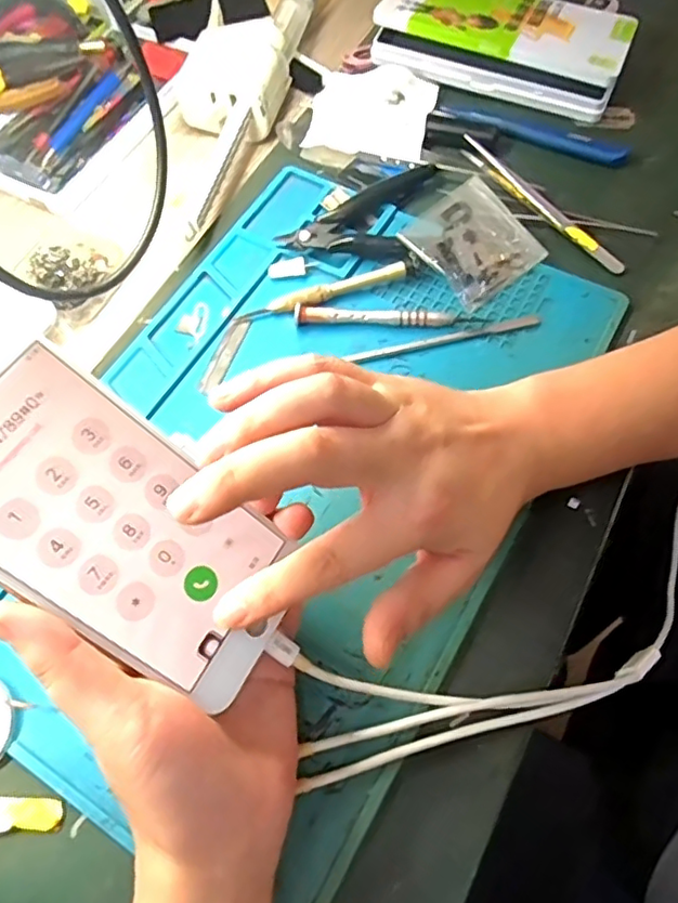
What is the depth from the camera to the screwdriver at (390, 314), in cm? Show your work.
Edge pixels: (294, 317), (483, 319)
Real size parallel to the image plane ≈ 11.3 cm
Size in pixels = √((483 − 294)² + (319 − 317)²) = 189 px
Focal length ≈ 630 px
Distance = focal length × real size / size in pixels = 630 × 11.3 / 189 = 37.7 cm
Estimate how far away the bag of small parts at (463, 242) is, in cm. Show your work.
Edge pixels: (437, 200), (512, 284)
Real size parallel to the image plane ≈ 7.2 cm
Size in pixels = √((512 − 437)² + (284 − 200)²) = 113 px
Distance = focal length × real size / size in pixels = 630 × 7.2 / 113 = 40.1 cm
